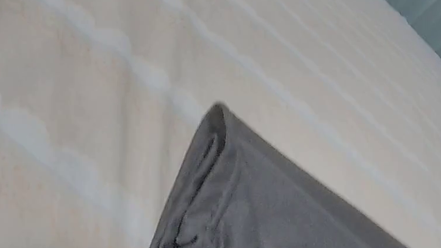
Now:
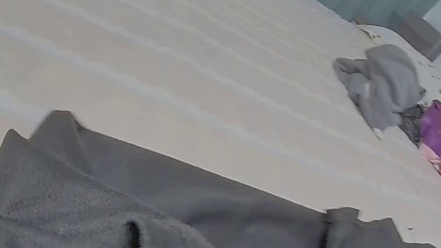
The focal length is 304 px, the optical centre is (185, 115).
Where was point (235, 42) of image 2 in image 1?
[438, 142]
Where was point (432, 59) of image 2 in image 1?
out of view
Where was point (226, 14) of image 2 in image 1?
[423, 104]
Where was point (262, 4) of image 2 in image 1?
[431, 85]
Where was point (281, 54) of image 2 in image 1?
out of view
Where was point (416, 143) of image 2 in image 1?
out of view
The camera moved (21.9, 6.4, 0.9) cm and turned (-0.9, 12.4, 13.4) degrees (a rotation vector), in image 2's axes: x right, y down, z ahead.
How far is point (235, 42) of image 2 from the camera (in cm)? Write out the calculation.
Same point in image 1: (438, 142)
Lens distortion: too large to triangulate
Depth by eye ≈ 44.6 cm
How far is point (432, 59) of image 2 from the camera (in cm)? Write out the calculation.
Same point in image 1: out of view, so can't triangulate
Depth by eye ≈ 129.0 cm
